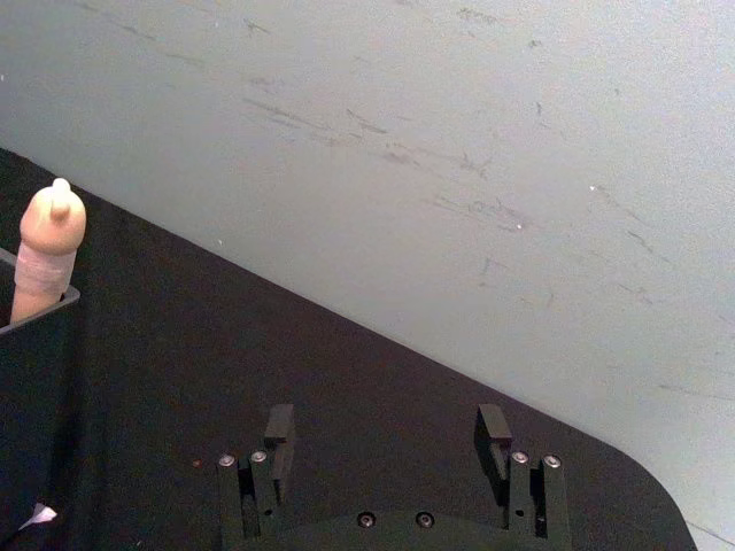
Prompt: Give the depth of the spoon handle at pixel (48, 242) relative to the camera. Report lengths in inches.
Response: around 5.5 inches

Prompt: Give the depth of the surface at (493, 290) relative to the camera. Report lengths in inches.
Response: around 16.1 inches

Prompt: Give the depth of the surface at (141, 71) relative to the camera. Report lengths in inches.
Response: around 16.8 inches

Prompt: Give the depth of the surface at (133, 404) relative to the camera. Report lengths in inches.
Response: around 11.1 inches

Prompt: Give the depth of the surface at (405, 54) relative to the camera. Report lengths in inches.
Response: around 14.1 inches

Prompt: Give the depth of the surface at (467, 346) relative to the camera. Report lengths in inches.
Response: around 17.1 inches

